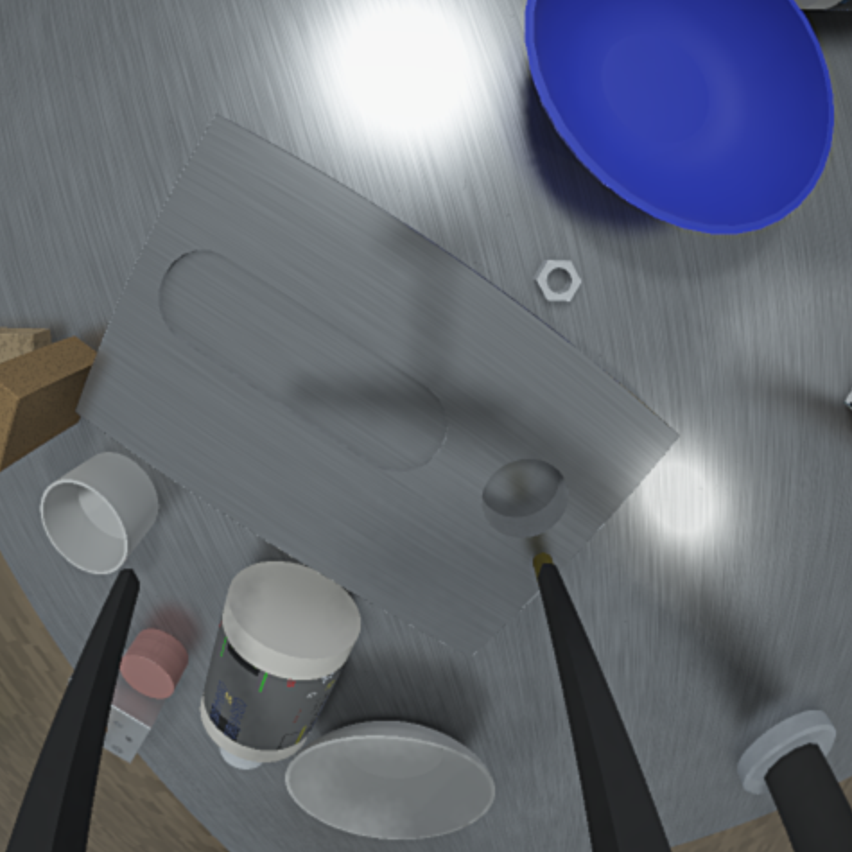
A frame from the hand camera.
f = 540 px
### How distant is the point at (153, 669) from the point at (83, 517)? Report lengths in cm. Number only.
9.8

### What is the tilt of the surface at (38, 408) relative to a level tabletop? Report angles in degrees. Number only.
90

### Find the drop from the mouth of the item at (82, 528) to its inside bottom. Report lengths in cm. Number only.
3.1

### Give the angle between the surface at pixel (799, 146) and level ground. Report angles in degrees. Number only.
67

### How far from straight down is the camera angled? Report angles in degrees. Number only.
20

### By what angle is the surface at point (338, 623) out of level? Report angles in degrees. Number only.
90

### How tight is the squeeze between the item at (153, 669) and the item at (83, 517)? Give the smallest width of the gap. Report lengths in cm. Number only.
6.7

